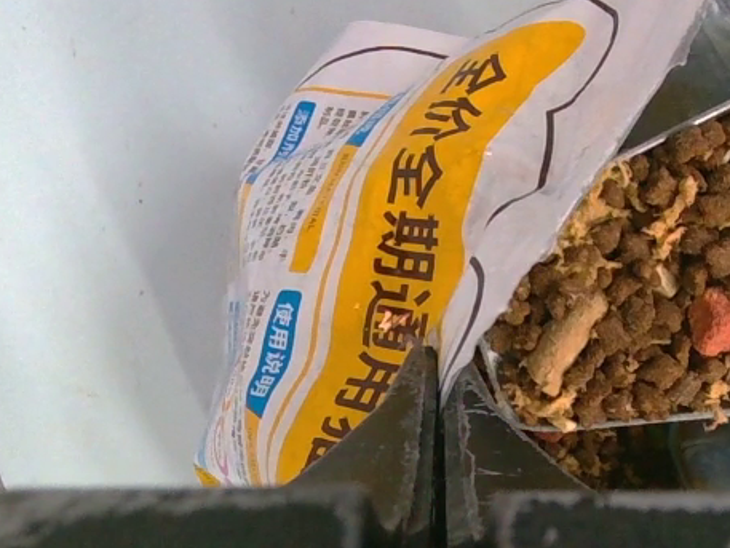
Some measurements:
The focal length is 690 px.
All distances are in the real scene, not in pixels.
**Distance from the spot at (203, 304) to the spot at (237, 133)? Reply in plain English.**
Measured point to point, the spot at (237, 133) and the spot at (203, 304) are 10.9 centimetres apart.

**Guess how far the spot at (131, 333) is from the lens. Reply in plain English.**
The distance between the lens and the spot at (131, 333) is 46.0 centimetres.

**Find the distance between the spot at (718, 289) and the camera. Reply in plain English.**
In camera coordinates, the spot at (718, 289) has a depth of 14.8 centimetres.

